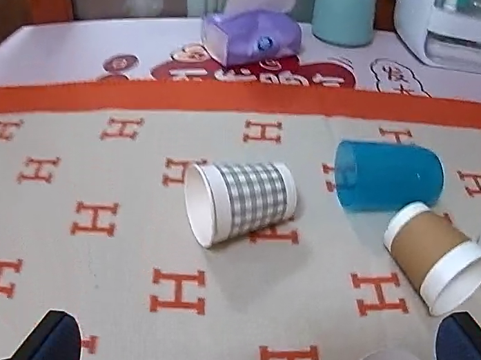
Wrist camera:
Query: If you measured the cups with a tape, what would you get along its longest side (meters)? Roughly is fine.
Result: 0.10 meters
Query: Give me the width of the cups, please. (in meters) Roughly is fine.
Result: 0.06 meters
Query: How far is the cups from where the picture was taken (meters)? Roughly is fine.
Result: 0.35 meters
